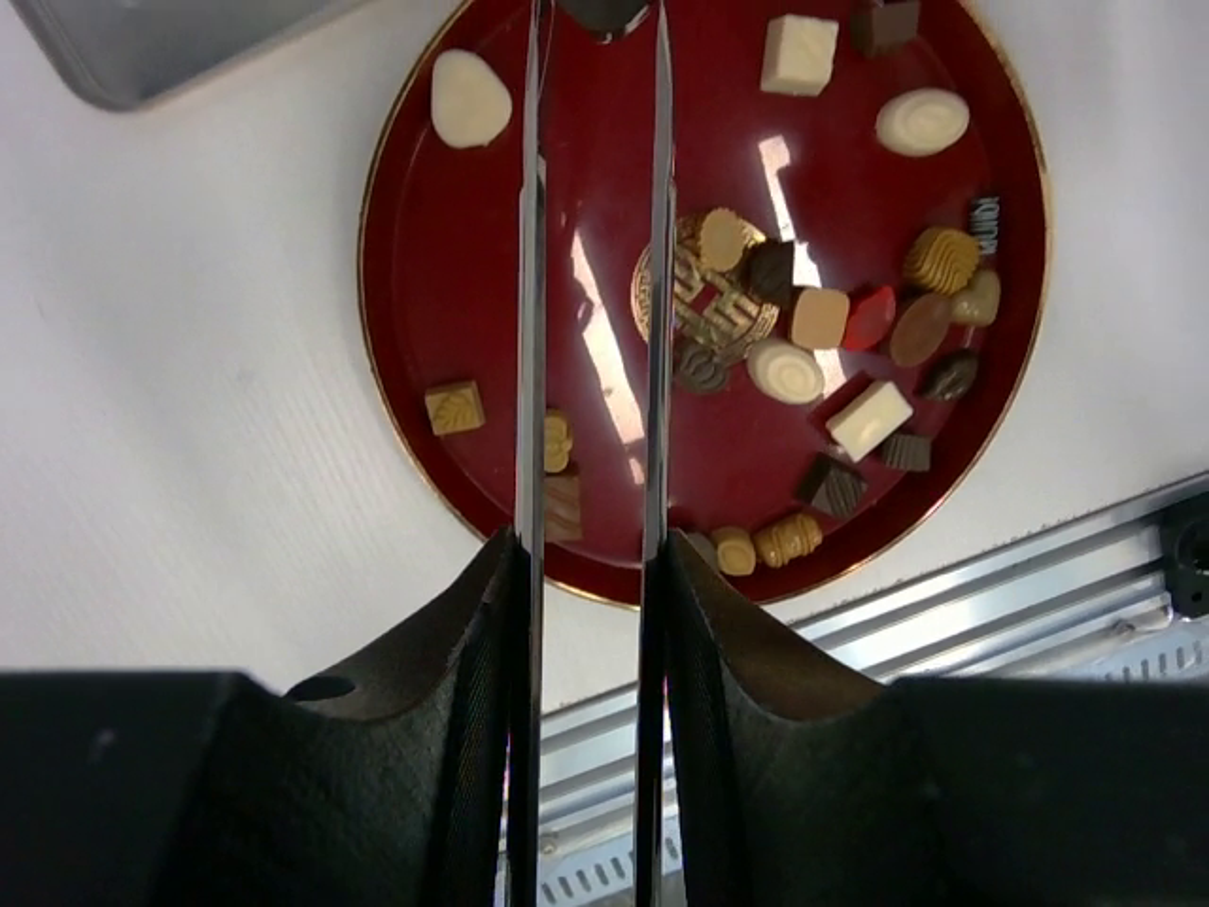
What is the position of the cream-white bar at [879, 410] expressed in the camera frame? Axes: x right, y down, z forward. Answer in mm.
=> [128, -22, 346]
